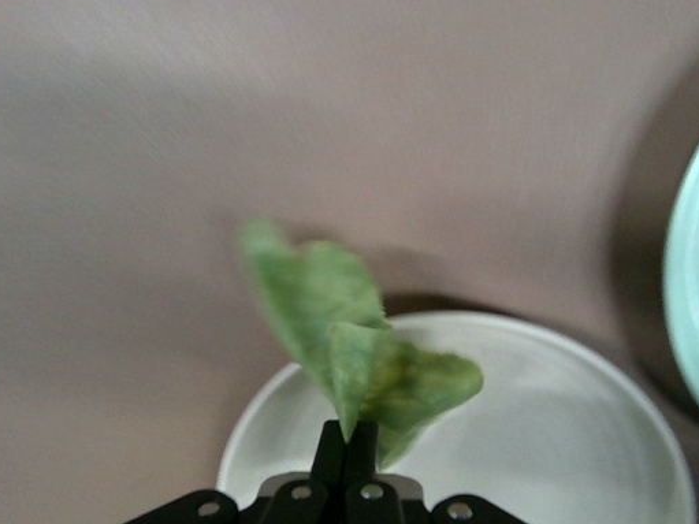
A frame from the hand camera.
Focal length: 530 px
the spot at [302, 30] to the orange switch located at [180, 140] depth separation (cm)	Not in this picture.
the spot at [337, 253] z distance from camera (cm)	17.7
the lettuce located at [352, 345] distance from lens (cm)	15.3
Euclidean the spot at [632, 2]–the spot at [10, 17] (cm)	23.8
